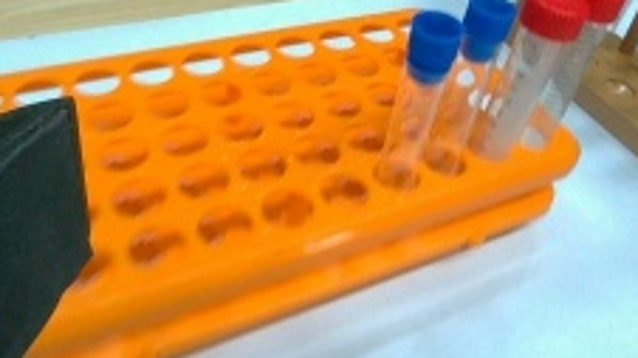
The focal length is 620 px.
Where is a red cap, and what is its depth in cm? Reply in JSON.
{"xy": [554, 15], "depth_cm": 19.7}
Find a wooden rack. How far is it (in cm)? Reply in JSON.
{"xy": [633, 94], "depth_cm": 35.6}
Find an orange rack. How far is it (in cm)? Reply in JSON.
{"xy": [249, 224], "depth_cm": 20.5}
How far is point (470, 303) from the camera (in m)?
0.247
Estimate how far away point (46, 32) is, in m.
0.390
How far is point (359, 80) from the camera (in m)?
0.275
